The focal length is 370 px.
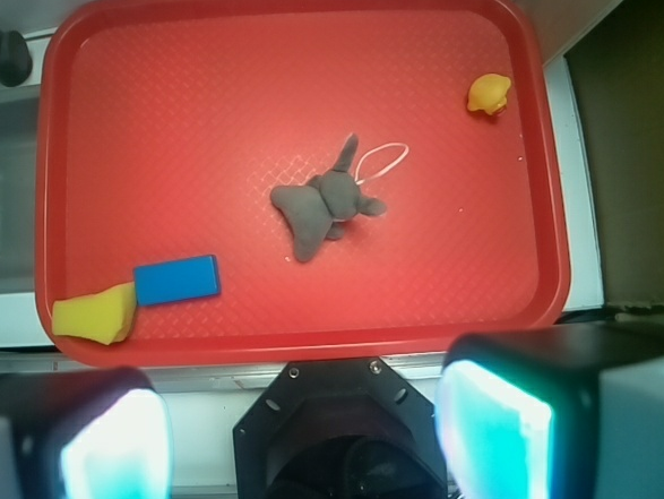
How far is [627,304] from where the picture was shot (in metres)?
0.289

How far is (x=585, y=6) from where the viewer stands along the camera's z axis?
268 millimetres

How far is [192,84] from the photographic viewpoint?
0.288 m

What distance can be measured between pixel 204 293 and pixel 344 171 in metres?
0.131

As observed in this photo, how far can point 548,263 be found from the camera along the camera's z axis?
0.957 ft

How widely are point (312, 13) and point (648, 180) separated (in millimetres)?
287

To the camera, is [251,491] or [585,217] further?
[585,217]

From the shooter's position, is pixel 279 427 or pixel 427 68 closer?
pixel 279 427

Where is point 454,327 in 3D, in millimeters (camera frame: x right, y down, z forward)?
(92, 59, 284)

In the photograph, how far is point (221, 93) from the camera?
28.9 cm

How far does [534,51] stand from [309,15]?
0.188m

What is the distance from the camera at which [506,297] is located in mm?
293

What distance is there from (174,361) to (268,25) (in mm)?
274

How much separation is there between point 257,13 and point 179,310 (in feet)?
0.811

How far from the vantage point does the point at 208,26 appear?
293 millimetres

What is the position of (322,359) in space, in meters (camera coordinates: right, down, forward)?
(-0.006, 0.080, 0.271)

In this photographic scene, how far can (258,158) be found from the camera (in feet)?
0.943

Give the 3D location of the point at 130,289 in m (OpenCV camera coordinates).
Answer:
(-0.145, 0.029, 0.258)

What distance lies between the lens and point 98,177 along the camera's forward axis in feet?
0.905

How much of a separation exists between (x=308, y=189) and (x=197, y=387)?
0.552 feet
